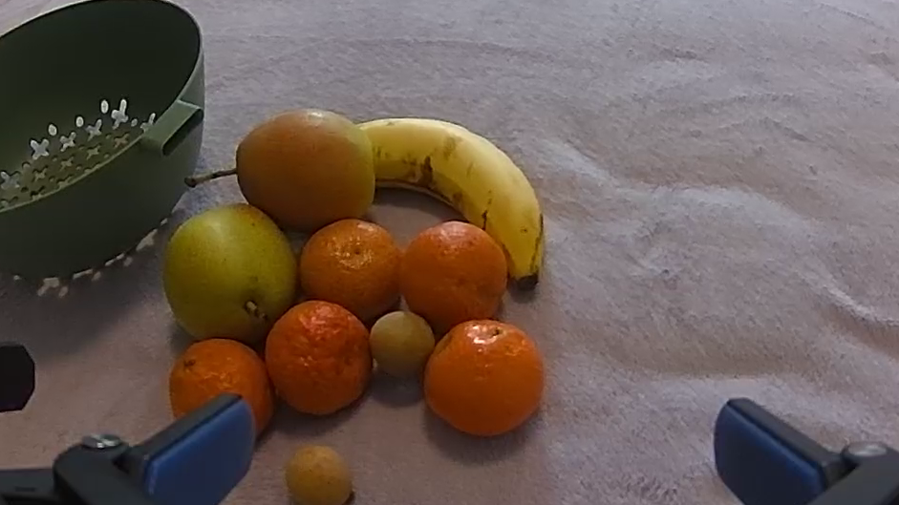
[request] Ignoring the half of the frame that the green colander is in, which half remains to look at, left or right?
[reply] right
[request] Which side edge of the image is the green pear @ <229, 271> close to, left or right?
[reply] left
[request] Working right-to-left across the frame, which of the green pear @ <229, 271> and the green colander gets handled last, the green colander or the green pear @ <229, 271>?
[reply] the green colander
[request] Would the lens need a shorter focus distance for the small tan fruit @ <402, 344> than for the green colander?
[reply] yes
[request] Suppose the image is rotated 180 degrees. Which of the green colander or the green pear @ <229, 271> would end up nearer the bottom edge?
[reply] the green colander
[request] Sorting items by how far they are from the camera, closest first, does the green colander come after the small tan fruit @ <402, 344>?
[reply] yes
